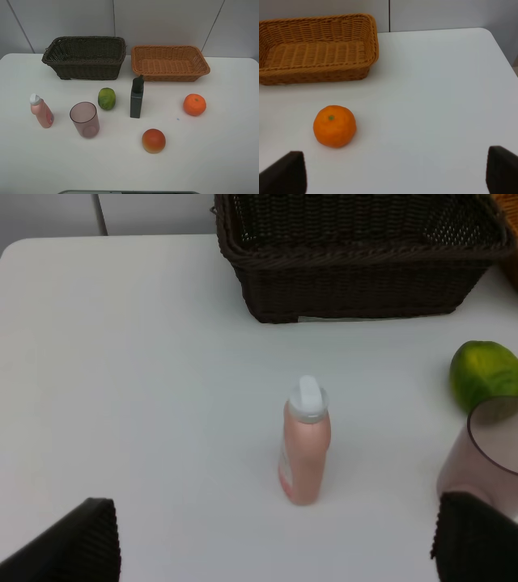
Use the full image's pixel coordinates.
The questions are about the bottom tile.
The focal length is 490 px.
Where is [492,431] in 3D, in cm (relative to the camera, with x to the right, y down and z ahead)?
(17.0, 3.0, 36.9)

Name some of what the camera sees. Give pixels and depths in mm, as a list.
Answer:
- bottle [307,453]: 345 mm

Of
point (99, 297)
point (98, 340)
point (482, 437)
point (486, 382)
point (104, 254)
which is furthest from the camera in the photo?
point (104, 254)

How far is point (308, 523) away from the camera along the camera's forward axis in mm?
394

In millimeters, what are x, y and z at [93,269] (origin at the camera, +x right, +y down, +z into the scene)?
(-202, -145, 589)

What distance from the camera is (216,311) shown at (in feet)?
1.802

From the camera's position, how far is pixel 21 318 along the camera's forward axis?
1.744 feet

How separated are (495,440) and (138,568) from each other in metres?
0.283

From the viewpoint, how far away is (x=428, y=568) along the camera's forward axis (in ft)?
1.225

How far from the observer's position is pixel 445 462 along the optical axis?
0.399 meters

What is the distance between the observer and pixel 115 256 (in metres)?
0.606

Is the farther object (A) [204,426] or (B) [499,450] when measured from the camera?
(A) [204,426]

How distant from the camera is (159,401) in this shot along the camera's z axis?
46.7 cm

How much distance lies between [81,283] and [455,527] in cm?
54.9

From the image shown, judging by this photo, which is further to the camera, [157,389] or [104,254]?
[104,254]

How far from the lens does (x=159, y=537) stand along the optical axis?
38.3 cm

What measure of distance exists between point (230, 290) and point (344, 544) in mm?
320

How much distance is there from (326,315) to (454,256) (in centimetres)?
13.8
